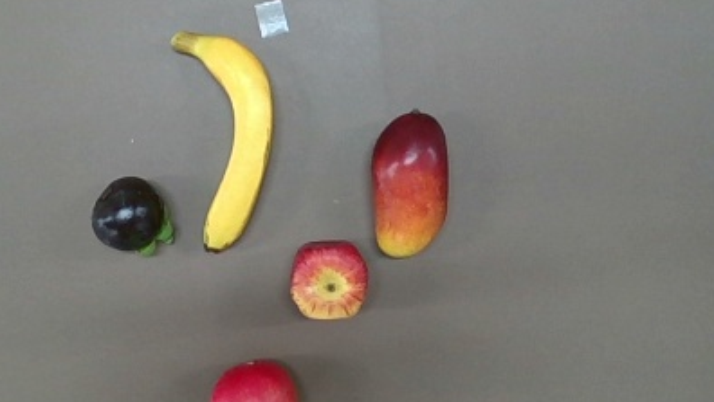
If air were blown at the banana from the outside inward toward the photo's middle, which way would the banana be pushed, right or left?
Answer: Right
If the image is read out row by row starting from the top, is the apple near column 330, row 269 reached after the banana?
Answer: Yes
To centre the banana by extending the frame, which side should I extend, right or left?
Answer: Left
